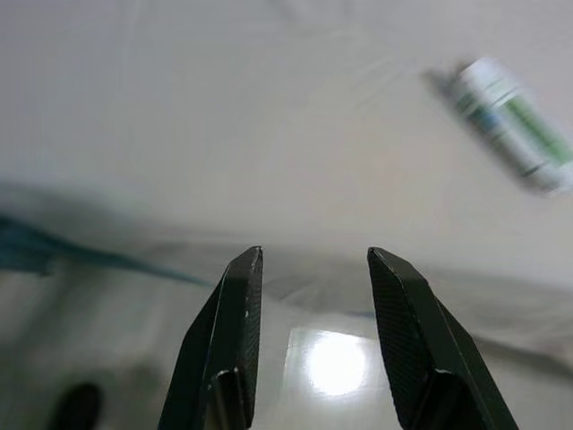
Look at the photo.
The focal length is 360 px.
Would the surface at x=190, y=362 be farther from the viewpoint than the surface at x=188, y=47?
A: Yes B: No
B

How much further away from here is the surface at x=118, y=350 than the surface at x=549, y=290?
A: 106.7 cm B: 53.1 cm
B

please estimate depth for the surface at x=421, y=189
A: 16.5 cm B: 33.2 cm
B

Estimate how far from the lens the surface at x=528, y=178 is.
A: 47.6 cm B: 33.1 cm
B

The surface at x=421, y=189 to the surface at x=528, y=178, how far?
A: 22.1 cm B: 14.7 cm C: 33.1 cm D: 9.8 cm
D

